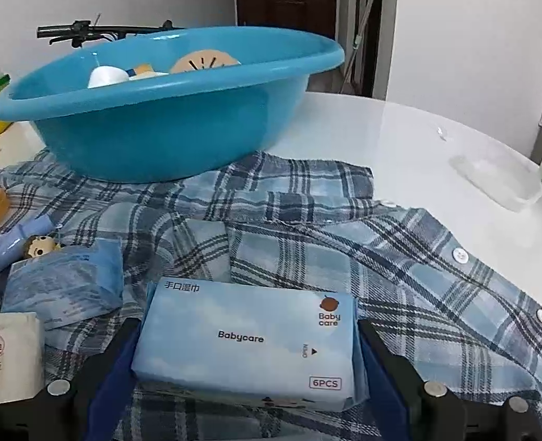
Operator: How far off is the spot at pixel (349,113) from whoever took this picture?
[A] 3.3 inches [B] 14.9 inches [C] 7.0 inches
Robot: B
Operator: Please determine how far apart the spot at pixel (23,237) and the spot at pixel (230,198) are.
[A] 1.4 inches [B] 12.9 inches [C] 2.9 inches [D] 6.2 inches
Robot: D
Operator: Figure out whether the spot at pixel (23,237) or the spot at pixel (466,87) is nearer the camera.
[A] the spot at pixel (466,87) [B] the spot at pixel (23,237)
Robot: B
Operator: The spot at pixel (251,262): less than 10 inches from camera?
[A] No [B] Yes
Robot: B
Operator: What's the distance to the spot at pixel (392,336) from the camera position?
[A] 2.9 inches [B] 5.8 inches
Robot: B
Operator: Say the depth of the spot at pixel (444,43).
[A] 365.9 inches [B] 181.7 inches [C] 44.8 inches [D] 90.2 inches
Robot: C
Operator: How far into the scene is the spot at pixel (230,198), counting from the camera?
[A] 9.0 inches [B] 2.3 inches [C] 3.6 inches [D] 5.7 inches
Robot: A
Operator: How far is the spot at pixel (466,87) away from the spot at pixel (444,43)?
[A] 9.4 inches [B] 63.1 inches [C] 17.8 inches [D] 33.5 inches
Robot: A
